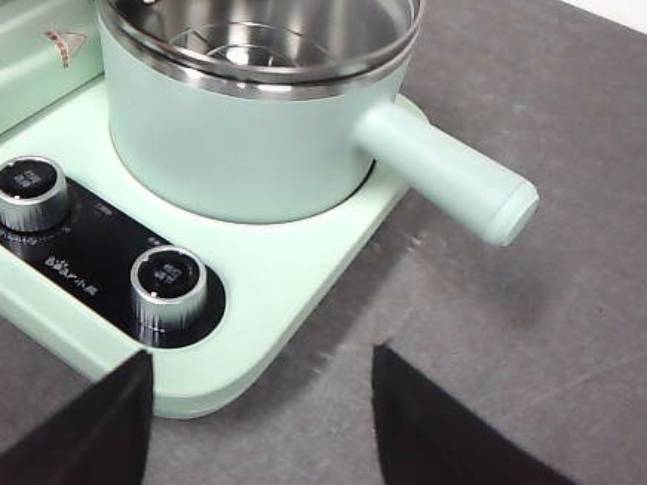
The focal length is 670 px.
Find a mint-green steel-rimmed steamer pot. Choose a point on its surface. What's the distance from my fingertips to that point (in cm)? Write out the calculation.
Where the fingertips would meet: pixel (266, 370), depth: about 12.3 cm
Mint-green steel-rimmed steamer pot: pixel (257, 71), depth: about 27.2 cm
Ahead = object depth - fingertip depth = 27.2 - 12.3 = 14.9 cm
Right of the fingertips: about -0.3 cm
Down from the fingertips: about -8.6 cm
Distance = sqrt(ahead^2 + right^2 + down^2) = sqrt(14.9^2 + (-0.3)^2 + (-8.6)^2) = 17.2 cm
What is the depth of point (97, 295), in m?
0.29
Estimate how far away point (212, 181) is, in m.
0.32
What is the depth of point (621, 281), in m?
0.41
